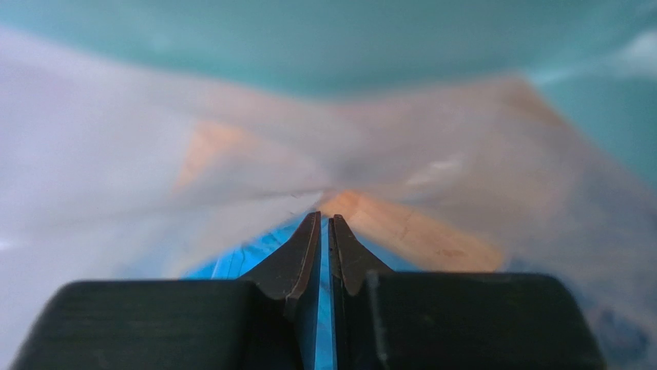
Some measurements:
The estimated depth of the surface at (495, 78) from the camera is 8.0 inches.
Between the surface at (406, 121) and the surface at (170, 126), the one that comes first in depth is the surface at (406, 121).
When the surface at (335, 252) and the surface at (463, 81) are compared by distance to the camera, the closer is the surface at (335, 252).
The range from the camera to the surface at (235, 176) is 11.9 inches.
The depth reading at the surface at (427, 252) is 8.3 inches.
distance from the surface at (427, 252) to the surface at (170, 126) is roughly 11.2 inches
